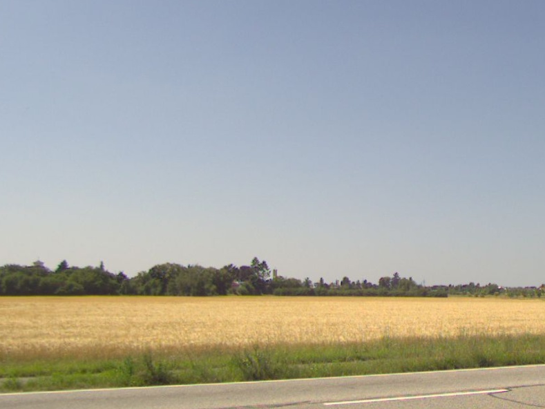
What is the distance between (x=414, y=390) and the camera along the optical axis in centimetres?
961

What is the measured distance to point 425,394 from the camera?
9169 millimetres

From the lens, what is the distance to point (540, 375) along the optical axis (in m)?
10.9

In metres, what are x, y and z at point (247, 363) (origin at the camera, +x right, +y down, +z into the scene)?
(-0.45, 2.87, 12.92)

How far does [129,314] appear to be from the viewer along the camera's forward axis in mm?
47514

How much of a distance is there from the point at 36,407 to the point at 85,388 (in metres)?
1.83

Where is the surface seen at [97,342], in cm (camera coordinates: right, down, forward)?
(-575, 449, 2408)

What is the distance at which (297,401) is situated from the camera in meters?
8.80

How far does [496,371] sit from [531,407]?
459 centimetres

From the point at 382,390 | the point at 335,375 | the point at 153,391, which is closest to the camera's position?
the point at 382,390

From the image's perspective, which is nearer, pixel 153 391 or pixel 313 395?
pixel 313 395

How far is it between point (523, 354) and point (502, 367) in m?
2.24

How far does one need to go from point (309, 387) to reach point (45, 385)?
4428 mm

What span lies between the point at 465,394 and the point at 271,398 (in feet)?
8.79

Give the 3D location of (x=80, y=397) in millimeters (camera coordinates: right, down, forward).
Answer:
(-2634, 2605, 9969)

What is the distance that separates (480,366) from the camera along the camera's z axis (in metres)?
12.9

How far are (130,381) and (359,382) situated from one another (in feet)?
13.4

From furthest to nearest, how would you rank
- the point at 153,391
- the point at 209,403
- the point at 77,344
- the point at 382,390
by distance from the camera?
the point at 77,344, the point at 153,391, the point at 382,390, the point at 209,403

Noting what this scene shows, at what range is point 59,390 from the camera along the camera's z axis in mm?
10950

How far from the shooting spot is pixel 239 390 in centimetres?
1033

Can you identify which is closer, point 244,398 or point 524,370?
point 244,398

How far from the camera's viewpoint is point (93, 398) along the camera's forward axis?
9.65m

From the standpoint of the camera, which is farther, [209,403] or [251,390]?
[251,390]
